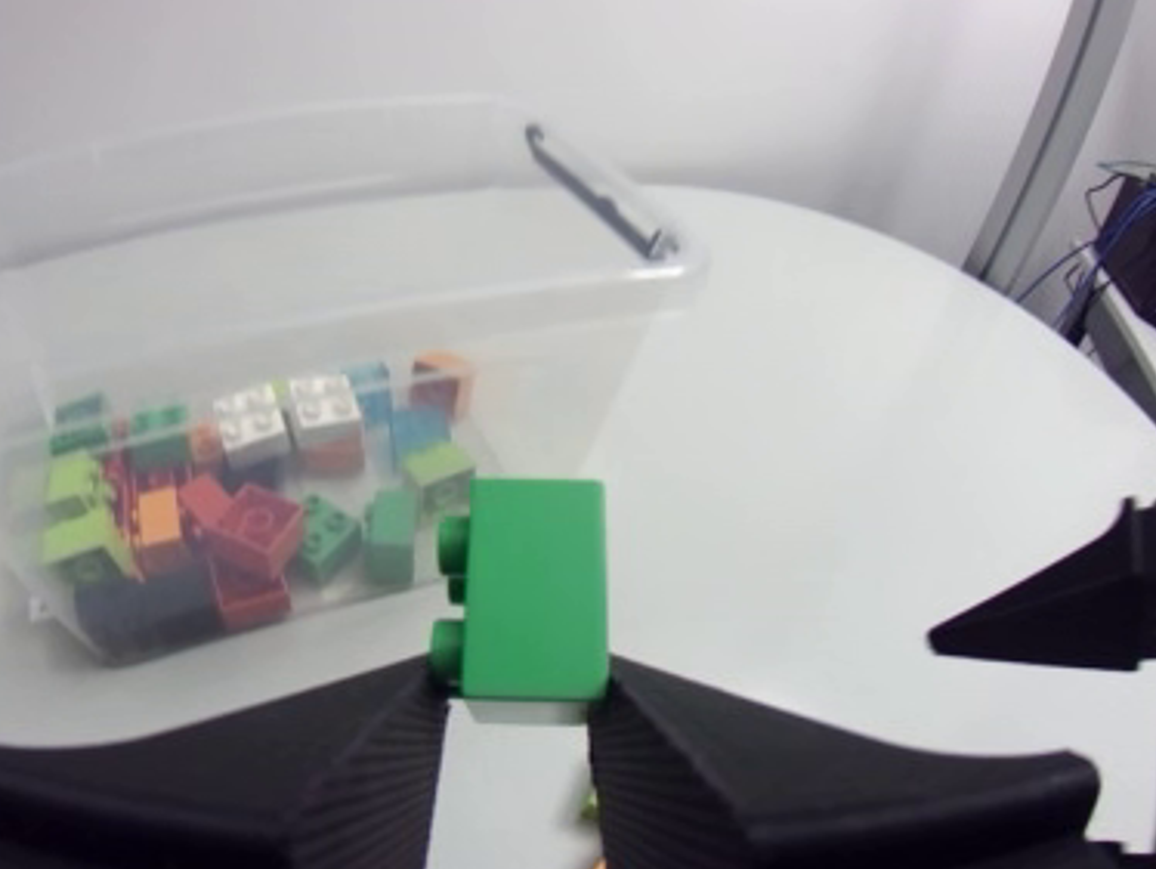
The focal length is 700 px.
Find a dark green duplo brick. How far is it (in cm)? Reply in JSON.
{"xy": [542, 582], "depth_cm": 10.4}
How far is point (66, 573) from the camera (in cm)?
21.7
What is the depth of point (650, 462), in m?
0.404
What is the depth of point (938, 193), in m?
0.909
